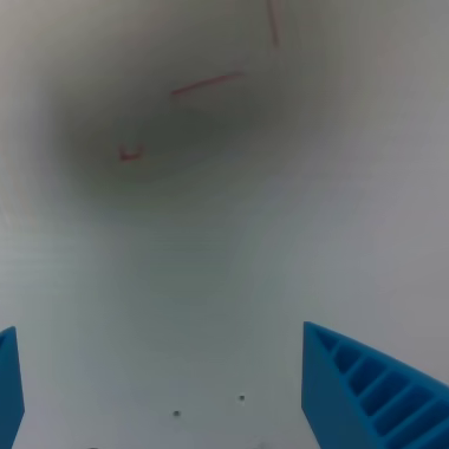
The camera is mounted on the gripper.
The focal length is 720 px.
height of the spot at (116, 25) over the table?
About 0.000 m
